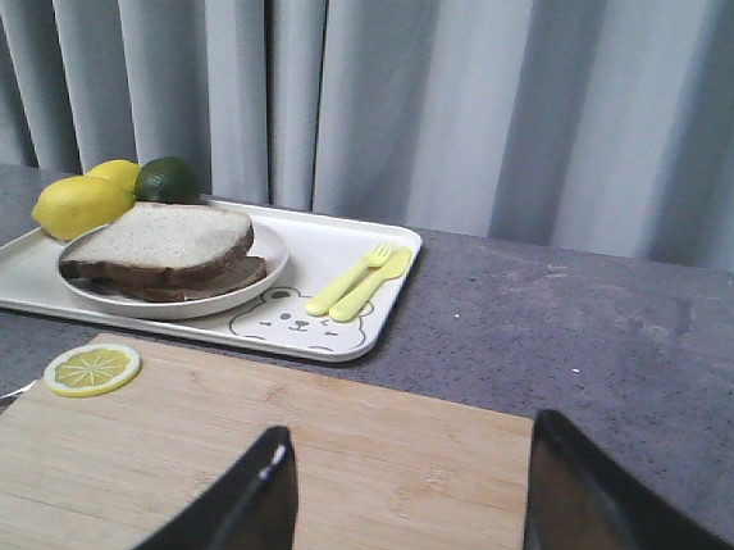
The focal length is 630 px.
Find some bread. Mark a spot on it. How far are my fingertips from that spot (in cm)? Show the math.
Where the fingertips would meet: at (422, 466), depth ≈ 11.7 cm
Bread: at (158, 246), depth ≈ 54.1 cm
Ahead = object depth − fingertip depth = 54.1 − 11.7 = 42.4 cm
Right of the fingertips ≈ -21.4 cm
Down from the fingertips ≈ -7.1 cm
Distance = √(ahead² + right² + down²) = √(42.4² + (-21.4)² + (-7.1)²) = 48.0 cm
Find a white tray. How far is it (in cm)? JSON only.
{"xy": [326, 244], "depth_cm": 68.5}
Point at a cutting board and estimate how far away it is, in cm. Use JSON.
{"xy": [414, 480], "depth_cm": 36.6}
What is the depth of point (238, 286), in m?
0.543
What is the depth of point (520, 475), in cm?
37.6
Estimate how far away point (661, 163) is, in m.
0.680
